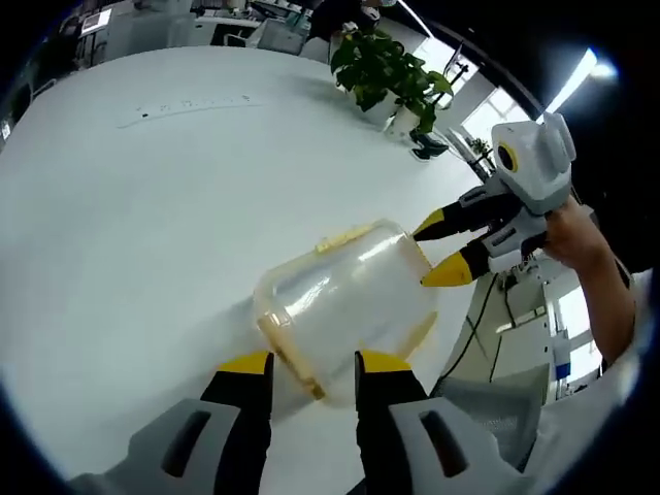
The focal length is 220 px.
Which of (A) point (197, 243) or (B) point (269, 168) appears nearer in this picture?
(A) point (197, 243)

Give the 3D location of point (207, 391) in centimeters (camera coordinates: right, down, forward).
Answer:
(-4.6, 5.5, 6.3)

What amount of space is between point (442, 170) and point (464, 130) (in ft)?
14.319

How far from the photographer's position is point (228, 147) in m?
0.258

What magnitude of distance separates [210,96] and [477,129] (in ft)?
16.058

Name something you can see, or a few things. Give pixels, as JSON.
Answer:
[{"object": "clear food container", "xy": [345, 299]}]

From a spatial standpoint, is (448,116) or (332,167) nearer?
(332,167)

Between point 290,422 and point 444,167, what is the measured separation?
0.846m

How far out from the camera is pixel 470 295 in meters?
0.379

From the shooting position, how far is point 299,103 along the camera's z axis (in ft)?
1.339

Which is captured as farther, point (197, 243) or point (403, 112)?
point (403, 112)

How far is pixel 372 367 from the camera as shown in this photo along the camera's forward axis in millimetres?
90

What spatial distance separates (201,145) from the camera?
0.783 ft

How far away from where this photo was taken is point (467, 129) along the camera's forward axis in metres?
3.300

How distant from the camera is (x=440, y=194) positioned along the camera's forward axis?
0.520 metres

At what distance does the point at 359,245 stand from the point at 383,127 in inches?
21.36

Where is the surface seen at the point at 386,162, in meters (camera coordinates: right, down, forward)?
(0.134, -0.193, 0.442)

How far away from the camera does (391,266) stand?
0.189 m
